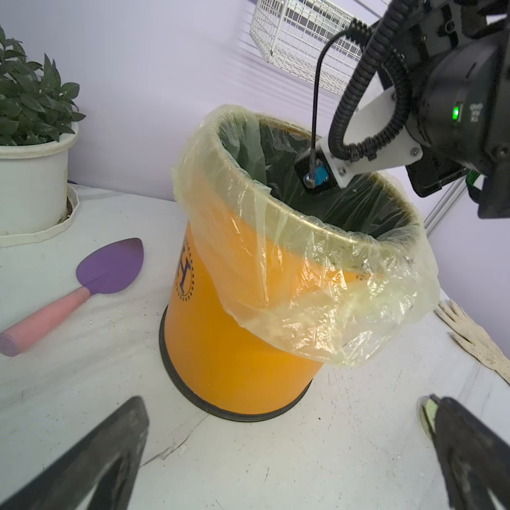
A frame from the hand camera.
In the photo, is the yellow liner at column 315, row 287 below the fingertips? No.
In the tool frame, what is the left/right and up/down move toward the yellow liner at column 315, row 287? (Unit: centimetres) Right by 1.3 cm, down by 2.4 cm.
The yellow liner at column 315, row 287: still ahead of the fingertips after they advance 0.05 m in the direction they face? Yes.
